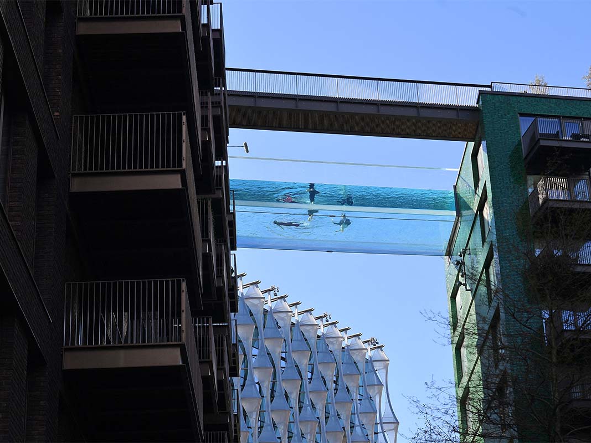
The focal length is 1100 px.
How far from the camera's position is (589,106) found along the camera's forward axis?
4252 cm

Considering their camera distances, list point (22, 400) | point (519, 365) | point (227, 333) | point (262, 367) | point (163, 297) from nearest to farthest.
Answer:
point (22, 400) < point (163, 297) < point (227, 333) < point (519, 365) < point (262, 367)

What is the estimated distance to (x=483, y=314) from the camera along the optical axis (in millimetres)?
41807

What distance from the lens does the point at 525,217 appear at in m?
40.1

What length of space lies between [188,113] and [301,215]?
83.8 ft

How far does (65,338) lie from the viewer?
1683cm

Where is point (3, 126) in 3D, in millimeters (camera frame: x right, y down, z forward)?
(-3798, -1236, 14292)

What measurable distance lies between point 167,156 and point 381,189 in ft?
86.4

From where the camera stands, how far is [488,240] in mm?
41401

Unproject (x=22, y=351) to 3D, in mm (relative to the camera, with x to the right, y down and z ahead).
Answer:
(-3414, 1627, 13760)

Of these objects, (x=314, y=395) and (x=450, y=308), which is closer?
(x=450, y=308)

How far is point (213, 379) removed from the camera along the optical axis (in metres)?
25.5

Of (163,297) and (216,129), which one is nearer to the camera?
(163,297)

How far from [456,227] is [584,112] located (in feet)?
26.1

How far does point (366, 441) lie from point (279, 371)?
35.8ft

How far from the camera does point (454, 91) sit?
43277 millimetres

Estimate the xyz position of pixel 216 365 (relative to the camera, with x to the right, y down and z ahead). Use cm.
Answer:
(-197, 359, 2736)

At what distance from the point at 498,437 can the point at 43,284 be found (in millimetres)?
22168

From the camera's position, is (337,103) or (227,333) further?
(337,103)

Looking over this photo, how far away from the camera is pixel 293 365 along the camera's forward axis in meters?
75.9

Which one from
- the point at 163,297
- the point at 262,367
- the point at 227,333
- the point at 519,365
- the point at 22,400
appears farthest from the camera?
the point at 262,367

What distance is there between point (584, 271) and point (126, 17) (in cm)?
2329

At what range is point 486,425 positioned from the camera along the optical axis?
3746 cm
